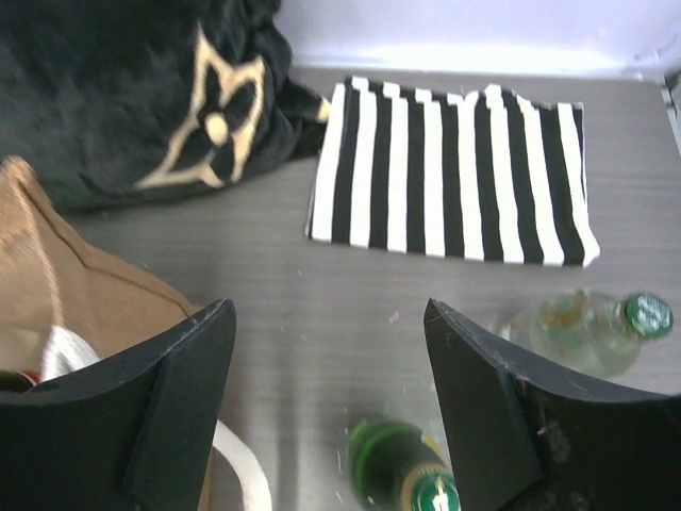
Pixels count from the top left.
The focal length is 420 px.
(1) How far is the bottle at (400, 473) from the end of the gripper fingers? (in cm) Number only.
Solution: 11.3
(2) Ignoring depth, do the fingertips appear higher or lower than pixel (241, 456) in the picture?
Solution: higher
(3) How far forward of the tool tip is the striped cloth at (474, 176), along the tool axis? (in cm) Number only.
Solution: 27.3
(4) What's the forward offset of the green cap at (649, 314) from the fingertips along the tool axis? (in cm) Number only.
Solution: 4.3
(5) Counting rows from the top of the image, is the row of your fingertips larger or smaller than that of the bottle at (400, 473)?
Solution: smaller
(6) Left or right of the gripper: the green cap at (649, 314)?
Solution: right
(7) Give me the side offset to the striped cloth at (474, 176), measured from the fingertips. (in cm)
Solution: 15.1 to the right
